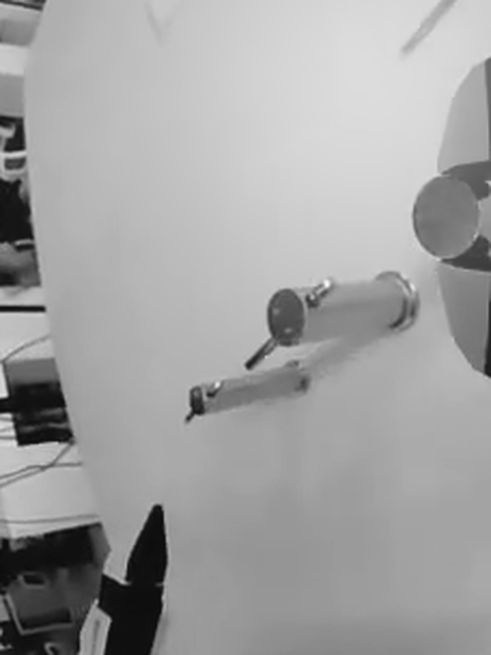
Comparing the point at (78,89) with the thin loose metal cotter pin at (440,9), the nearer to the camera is the thin loose metal cotter pin at (440,9).
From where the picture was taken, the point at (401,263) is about 0.183 meters away.
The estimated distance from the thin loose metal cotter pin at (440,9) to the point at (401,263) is 0.111 meters.
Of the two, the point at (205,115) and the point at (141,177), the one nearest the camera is the point at (205,115).
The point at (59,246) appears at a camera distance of 0.566 meters.
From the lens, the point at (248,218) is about 0.258 meters away.
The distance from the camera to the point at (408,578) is 0.190 meters.
